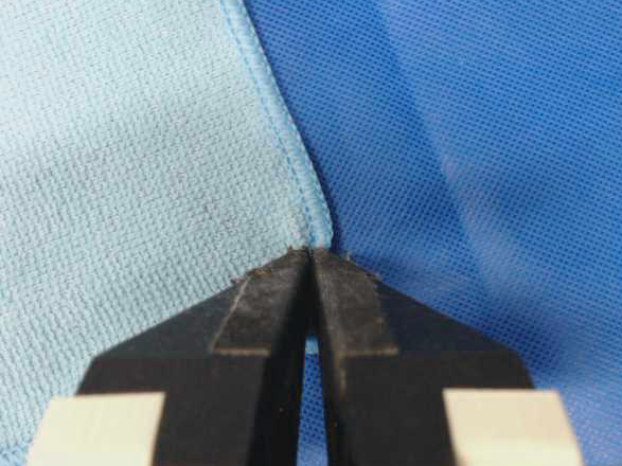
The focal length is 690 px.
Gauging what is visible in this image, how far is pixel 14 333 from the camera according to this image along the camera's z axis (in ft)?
0.526

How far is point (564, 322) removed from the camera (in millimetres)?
149

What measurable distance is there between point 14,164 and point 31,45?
26 millimetres

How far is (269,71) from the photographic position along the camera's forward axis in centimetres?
14.9

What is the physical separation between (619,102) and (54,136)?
123 millimetres

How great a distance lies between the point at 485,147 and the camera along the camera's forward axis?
15.1cm

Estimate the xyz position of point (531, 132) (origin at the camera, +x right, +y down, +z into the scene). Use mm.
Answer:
(49, -22, 152)

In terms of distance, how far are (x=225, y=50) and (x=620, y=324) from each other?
0.344ft

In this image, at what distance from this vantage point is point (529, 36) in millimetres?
153

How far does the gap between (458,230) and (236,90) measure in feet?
0.205

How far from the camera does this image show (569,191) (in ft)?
0.496

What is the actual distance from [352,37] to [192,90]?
4.1 centimetres

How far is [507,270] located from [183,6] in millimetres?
91

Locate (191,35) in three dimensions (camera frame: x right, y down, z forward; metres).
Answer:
(-0.026, -0.043, 0.150)

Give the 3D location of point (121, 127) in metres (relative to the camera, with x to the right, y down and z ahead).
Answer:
(-0.041, -0.023, 0.150)

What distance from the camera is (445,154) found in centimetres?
15.1

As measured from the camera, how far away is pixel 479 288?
0.490 feet

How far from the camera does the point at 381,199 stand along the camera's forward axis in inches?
5.88
